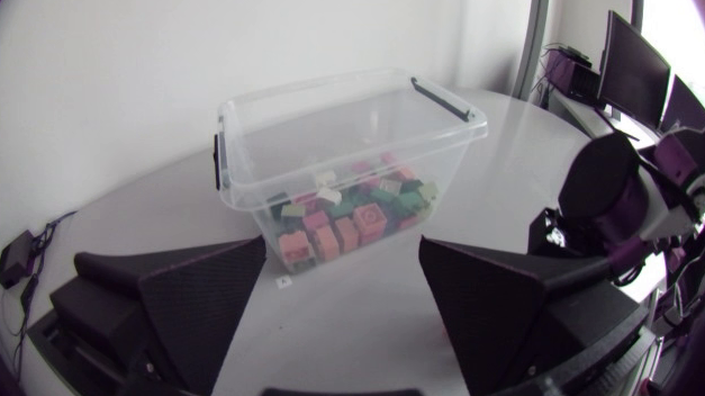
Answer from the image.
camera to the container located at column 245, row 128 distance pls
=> Maybe 30.1 cm.
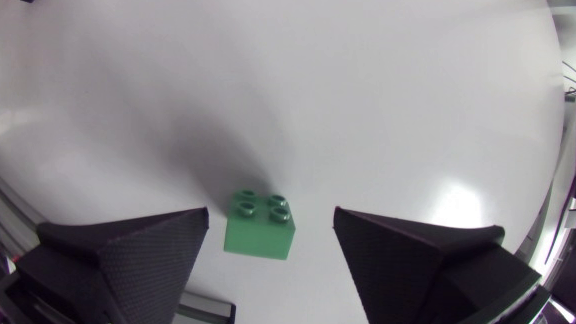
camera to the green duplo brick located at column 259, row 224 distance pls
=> Maybe 9.8 cm.
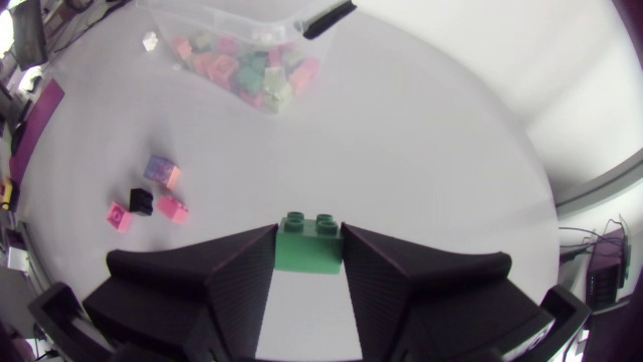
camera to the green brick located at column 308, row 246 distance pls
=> Maybe 9.5 cm.
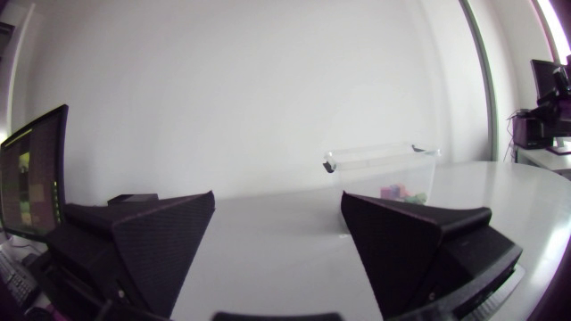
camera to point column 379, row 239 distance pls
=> Maybe 6.5 cm.
